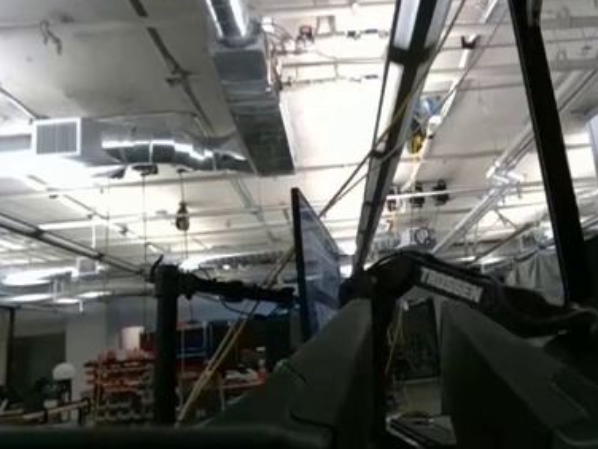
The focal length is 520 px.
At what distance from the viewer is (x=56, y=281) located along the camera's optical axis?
542.0 cm

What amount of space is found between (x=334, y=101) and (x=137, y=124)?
1.271 meters

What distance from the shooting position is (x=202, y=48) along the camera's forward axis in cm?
299.7

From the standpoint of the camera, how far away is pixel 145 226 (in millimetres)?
5269

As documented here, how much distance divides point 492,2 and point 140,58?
6.480 ft

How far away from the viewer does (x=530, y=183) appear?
14.570 ft

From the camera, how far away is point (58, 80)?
3.209 m

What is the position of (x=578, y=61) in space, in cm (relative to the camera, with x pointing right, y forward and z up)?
(162.4, 282.7, 95.1)

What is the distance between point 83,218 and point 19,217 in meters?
0.512

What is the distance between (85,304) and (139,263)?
64.9cm

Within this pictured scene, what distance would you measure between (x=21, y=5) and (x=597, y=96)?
11.499 feet

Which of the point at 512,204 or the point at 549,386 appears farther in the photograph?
the point at 512,204

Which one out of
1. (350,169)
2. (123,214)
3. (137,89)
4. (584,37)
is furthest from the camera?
(123,214)

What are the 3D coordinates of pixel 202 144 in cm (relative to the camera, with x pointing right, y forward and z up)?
(-62.3, 351.7, 53.1)

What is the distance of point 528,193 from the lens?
4.598 m

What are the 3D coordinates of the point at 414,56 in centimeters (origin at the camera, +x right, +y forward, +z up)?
(49.5, 216.3, 71.6)

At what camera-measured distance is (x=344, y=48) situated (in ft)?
9.652

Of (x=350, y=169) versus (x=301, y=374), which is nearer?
(x=301, y=374)

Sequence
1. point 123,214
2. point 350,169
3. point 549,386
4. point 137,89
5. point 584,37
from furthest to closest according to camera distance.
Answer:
1. point 123,214
2. point 350,169
3. point 137,89
4. point 584,37
5. point 549,386

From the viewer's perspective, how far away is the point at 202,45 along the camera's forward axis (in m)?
2.983

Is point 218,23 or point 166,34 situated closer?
point 218,23

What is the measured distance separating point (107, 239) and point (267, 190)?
177.3 cm

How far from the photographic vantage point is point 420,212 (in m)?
4.951
